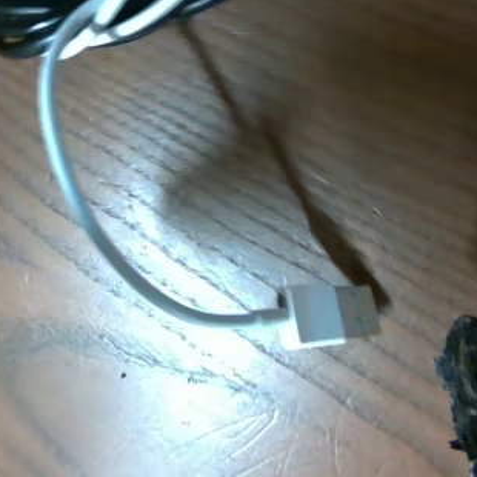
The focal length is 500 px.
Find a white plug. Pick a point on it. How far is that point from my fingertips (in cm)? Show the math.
Where the fingertips would meet: at (182, 381), depth ≈ 9.5 cm
White plug: at (333, 313), depth ≈ 11.6 cm
Ahead = object depth - fingertip depth = 11.6 - 9.5 = 2.1 cm
Right of the fingertips ≈ 3.5 cm
Down from the fingertips ≈ -0.8 cm
Distance = sqrt(ahead^2 + right^2 + down^2) = sqrt(2.1^2 + 3.5^2 + (-0.8)^2) = 4.2 cm
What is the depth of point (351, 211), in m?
0.119
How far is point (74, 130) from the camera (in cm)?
14.0
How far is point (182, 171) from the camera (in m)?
0.132
